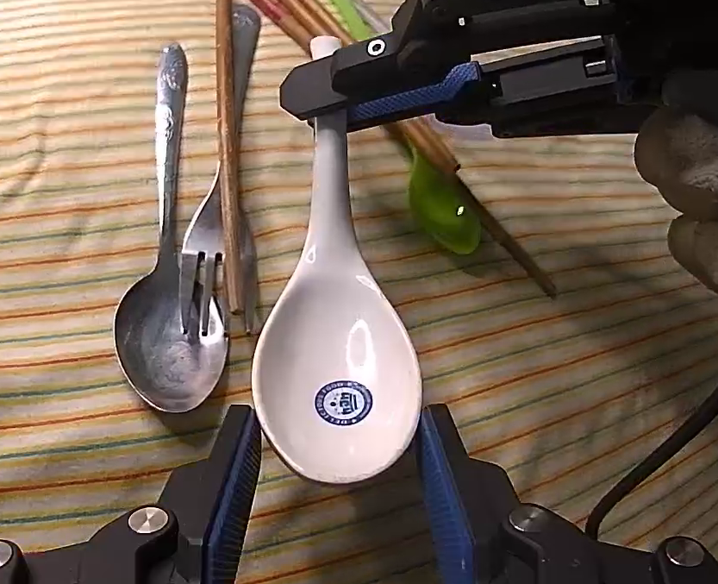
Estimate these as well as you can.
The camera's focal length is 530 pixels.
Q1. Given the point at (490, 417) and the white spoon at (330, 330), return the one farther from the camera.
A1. The point at (490, 417).

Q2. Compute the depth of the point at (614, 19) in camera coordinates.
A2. About 0.111 m.

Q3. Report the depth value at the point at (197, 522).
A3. About 0.079 m.

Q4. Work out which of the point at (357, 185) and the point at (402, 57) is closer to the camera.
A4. The point at (402, 57).

